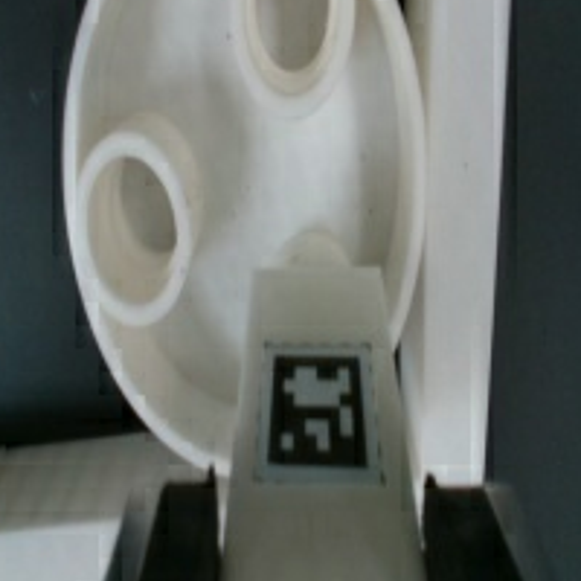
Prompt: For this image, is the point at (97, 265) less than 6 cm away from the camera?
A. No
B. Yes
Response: A.

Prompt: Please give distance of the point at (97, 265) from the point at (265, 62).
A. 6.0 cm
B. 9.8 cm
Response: A.

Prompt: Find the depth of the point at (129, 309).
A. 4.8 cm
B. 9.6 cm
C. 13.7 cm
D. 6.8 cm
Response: C.

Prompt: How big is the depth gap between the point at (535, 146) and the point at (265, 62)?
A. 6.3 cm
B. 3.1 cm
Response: B.

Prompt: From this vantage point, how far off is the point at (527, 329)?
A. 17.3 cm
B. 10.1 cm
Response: A.

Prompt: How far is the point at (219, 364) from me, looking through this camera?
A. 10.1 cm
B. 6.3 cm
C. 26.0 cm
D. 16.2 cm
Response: D.

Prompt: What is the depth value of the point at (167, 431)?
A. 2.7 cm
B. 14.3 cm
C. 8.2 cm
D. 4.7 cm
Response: B.

